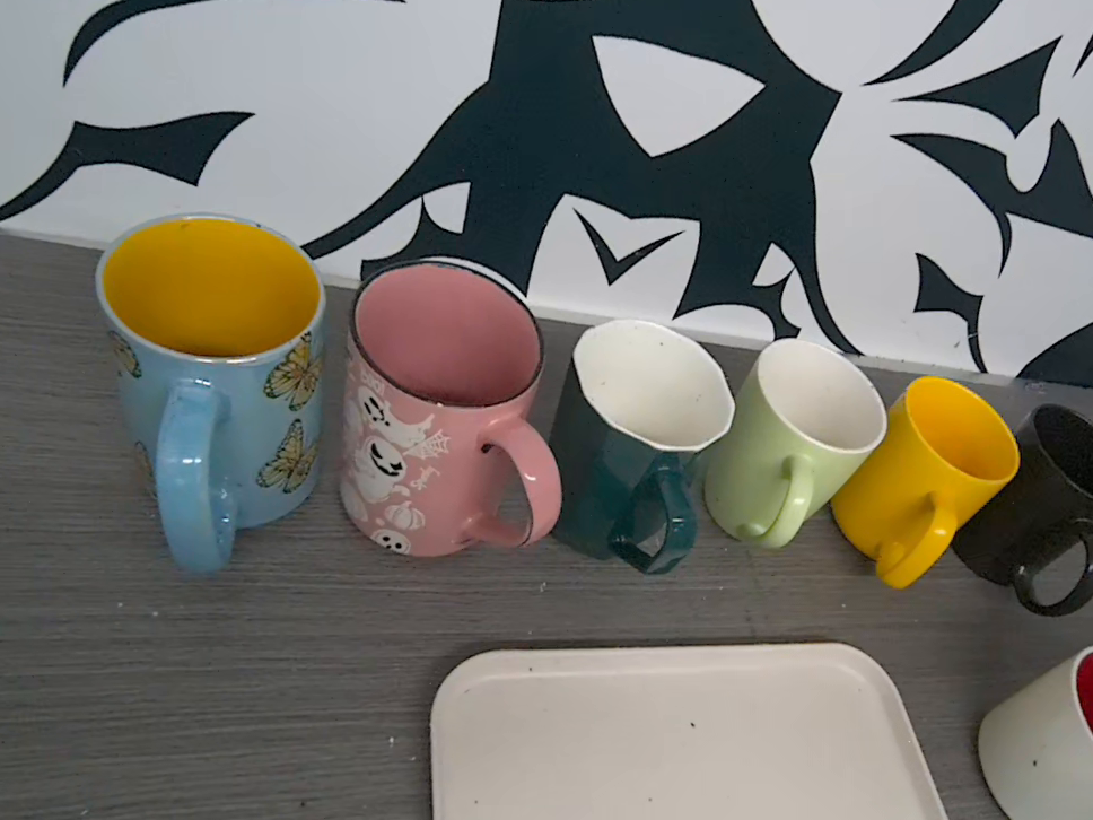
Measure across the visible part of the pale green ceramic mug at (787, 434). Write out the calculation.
Physical size ≈ 12.0 cm
Edges: (714, 519), (850, 363)
Apparent size = √((850 − 714)² + (519 − 363)²) = 207 px
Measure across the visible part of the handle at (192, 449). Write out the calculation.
Physical size ≈ 7.5 cm
Edges: (187, 381), (201, 573)
Apparent size = √((201 − 187)² + (573 − 381)²) = 193 px
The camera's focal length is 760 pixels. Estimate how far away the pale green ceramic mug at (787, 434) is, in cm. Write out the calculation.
Distance from the camera = focal length × physical size / apparent size = 760 × 12.0 / 207 = 44.1 cm
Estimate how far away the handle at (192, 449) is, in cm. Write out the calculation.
Distance from the camera = focal length × physical size / apparent size = 760 × 7.5 / 193 = 29.5 cm
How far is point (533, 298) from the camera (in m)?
0.583
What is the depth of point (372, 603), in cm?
38.4
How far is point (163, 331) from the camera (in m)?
0.338
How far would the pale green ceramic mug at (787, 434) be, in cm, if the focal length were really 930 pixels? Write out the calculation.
Distance from the camera = focal length × physical size / apparent size = 930 × 12.0 / 207 = 53.9 cm
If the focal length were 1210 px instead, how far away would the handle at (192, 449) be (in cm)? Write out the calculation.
Distance from the camera = focal length × physical size / apparent size = 1210 × 7.5 / 193 = 47.0 cm
